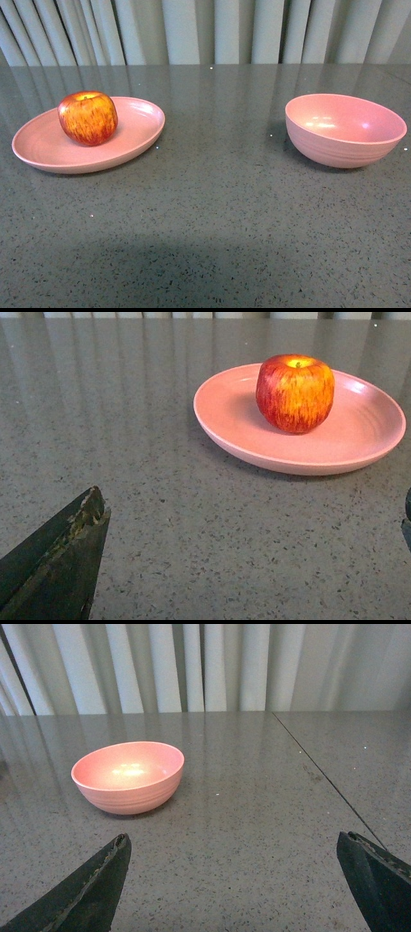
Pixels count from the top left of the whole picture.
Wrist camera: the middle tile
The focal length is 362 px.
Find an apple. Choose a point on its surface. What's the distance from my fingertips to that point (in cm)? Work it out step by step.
Where the fingertips would meet: pixel (247, 491), depth ≈ 10.2 cm
Apple: pixel (295, 393), depth ≈ 30.3 cm
Forward = object depth − fingertip depth = 30.3 − 10.2 = 20.1 cm
Right of the fingertips ≈ 5.8 cm
Down from the fingertips ≈ -4.0 cm
Total distance = √(forward² + right² + down²) = √(20.1² + 5.8² + (-4.0)²) = 21.3 cm
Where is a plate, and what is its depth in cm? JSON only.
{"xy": [360, 438], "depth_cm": 32.8}
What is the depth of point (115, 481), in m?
0.285
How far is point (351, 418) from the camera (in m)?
0.357
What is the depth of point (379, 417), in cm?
34.1
